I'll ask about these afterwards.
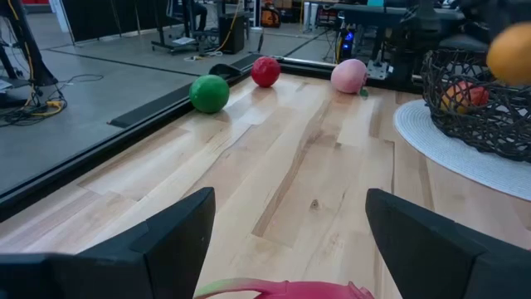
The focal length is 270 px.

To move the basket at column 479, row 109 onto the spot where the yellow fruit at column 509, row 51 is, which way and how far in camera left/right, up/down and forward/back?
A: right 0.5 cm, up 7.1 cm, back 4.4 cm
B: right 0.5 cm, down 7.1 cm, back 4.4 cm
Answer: A
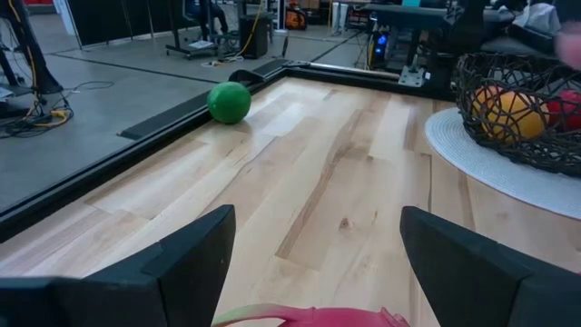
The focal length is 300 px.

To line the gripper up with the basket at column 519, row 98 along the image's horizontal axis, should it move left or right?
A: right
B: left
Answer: A
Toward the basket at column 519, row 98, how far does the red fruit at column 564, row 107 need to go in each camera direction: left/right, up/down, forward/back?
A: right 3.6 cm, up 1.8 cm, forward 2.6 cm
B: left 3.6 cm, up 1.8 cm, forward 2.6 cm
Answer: B
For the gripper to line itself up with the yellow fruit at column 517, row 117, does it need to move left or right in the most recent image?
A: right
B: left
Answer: A
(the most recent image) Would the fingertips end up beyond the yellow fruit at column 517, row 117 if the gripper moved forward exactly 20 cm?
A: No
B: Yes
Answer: A
